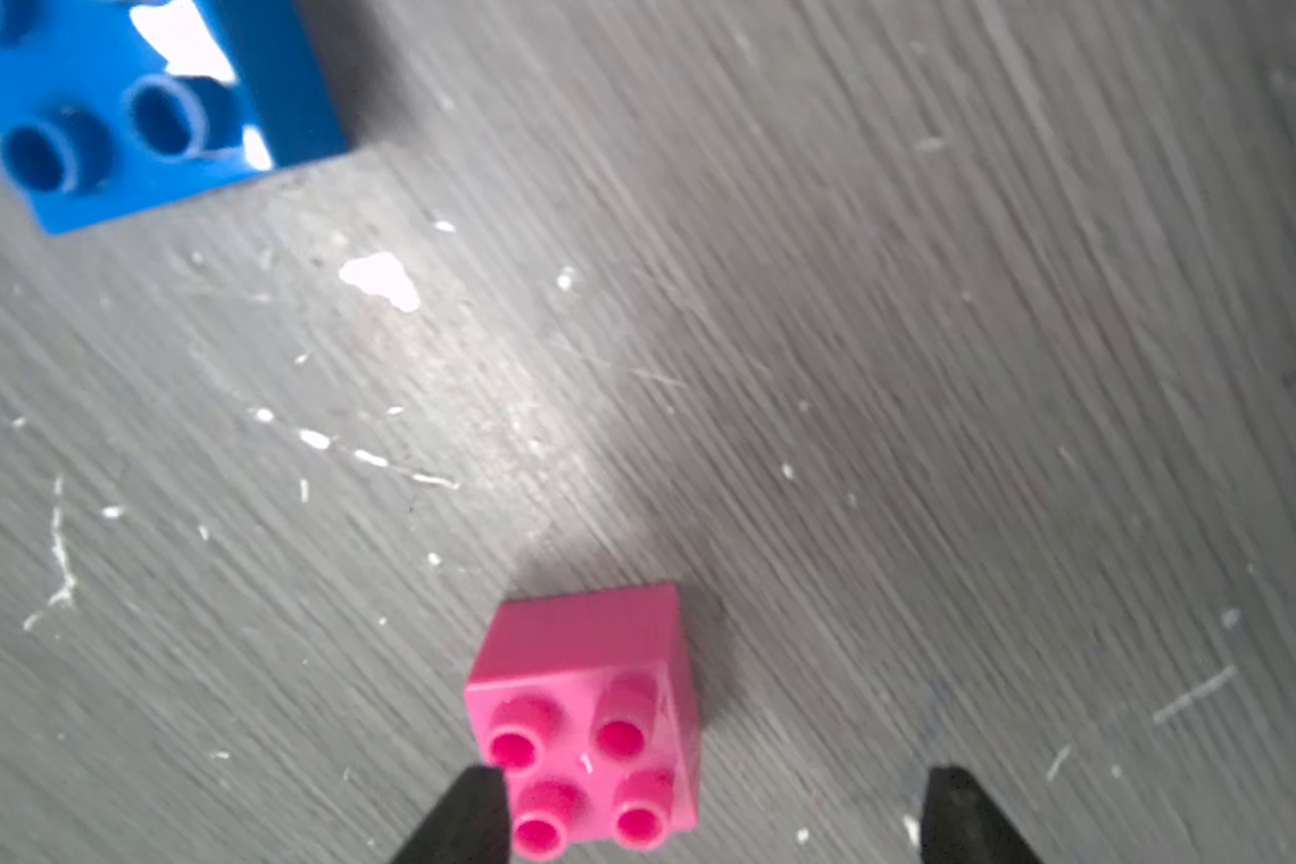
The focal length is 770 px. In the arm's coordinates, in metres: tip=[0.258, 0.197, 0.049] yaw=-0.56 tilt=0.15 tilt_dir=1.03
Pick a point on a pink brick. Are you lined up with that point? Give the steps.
Pink brick: pixel (586, 717)
Going straight down, the gripper lands at: (746, 606)
Error right in the picture ≈ -0.023 m
Error up in the picture ≈ -0.003 m
Picture right, in the arm's axes = (cos(yaw), sin(yaw)) = (cos(-0.56), sin(-0.56)) = (0.847, -0.531)
Picture up, in the arm's axes = (-sin(yaw), cos(yaw)) = (0.531, 0.847)
Move = error right × picture right + error up × picture up = -0.023 × (0.847, -0.531) + (-0.003) × (0.531, 0.847) = (-0.021, 0.010) m
New position = tip + move = (0.258, 0.197) + (-0.021, 0.010) = (0.237, 0.207) m
Length of the move = √((-0.021)² + 0.010²) = 0.023 m
Lined up (within 0.02 m)? 0.023 ≥ 0.02, so no
